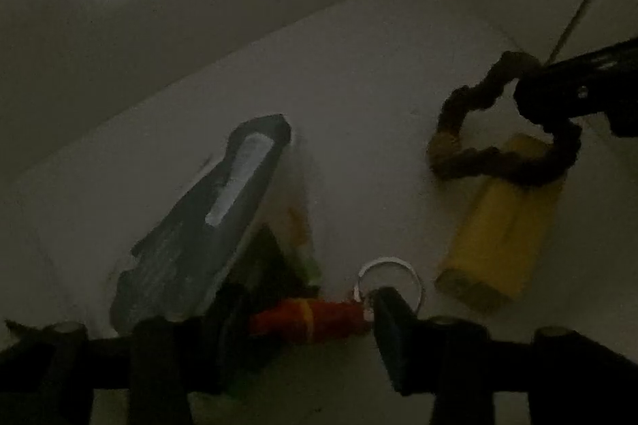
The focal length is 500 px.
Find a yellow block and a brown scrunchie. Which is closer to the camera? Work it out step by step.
Yellow block: pixel (489, 263), depth ≈ 16.7 cm
Brown scrunchie: pixel (451, 161), depth ≈ 19.8 cm
Comparison: 16.7 < 19.8
Closer to the camera: yellow block
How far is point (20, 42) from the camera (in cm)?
15.6
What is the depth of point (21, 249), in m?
0.155
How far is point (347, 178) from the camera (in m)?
0.210
